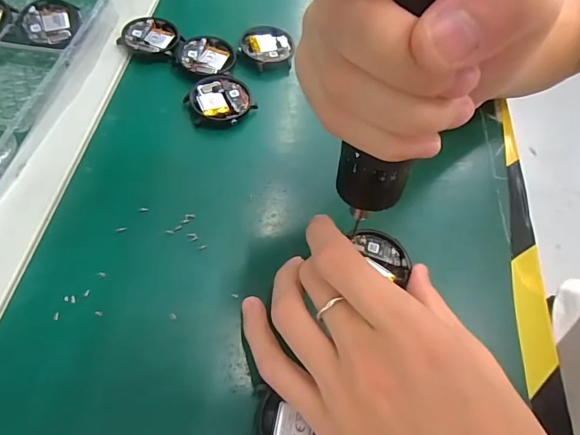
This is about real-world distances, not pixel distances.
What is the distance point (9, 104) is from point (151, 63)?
0.350ft

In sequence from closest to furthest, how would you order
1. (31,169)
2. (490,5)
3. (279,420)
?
(490,5) → (279,420) → (31,169)

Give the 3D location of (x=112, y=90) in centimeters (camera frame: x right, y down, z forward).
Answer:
(-13.5, -9.6, 28.4)

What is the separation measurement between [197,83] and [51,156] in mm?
116

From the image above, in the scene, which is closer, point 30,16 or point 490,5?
point 490,5

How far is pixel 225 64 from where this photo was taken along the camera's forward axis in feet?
1.014

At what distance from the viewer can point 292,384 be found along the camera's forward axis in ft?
0.584

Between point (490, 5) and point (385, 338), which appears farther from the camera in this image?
point (385, 338)

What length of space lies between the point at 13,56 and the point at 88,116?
83mm

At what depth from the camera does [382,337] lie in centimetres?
15.9

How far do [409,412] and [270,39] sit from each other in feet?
0.950

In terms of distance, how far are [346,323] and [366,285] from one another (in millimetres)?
18

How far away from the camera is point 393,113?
13.9cm

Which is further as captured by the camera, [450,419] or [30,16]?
[30,16]

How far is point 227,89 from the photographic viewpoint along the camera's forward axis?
0.955 feet

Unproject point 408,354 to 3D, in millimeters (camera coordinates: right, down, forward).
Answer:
(43, 51, 153)

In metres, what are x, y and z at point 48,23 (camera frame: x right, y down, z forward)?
(-0.190, -0.152, 0.291)

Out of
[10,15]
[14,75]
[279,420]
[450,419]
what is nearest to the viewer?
[450,419]

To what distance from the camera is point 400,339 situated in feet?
0.510

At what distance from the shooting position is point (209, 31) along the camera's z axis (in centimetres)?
72.5

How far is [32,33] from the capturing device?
0.284m

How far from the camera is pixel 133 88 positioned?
29.2cm

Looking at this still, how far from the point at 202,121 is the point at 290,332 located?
0.543ft
